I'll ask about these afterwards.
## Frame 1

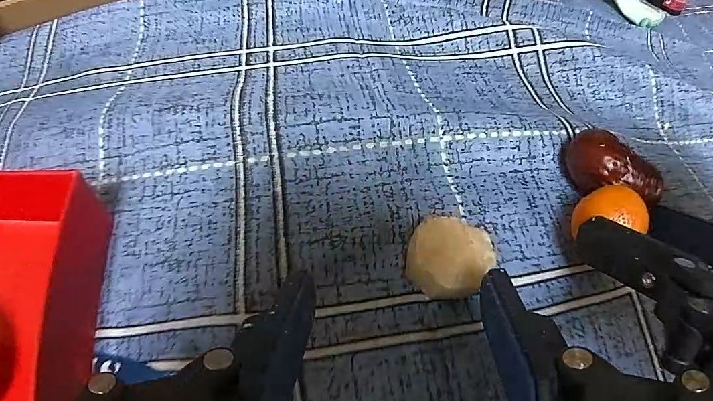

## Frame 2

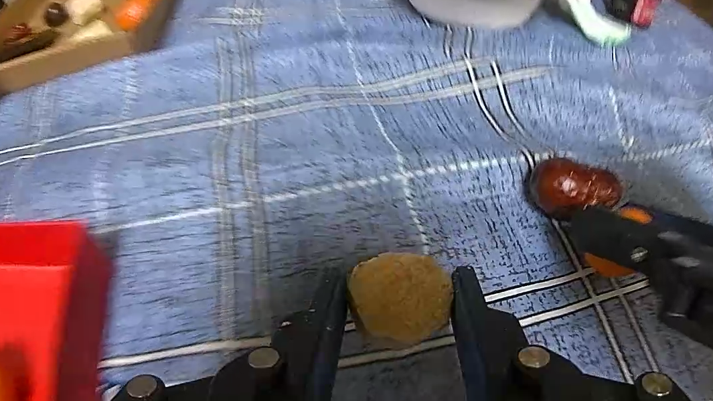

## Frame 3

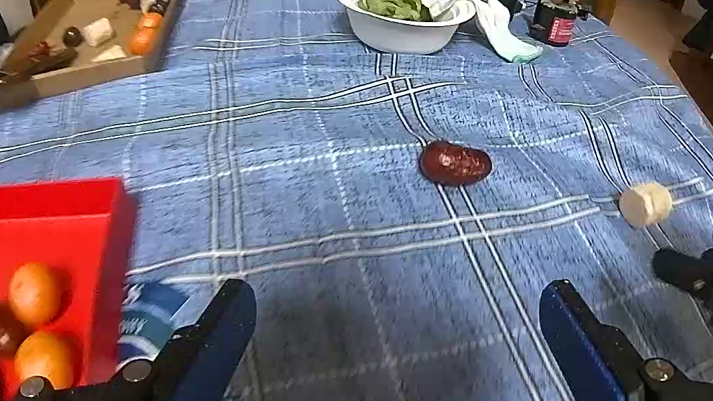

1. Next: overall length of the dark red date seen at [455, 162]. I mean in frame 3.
Lengthwise, the dark red date seen at [455, 162] comes in at around 0.051 meters.
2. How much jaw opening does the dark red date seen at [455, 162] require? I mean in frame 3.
In reality, the dark red date seen at [455, 162] is 0.030 meters wide.
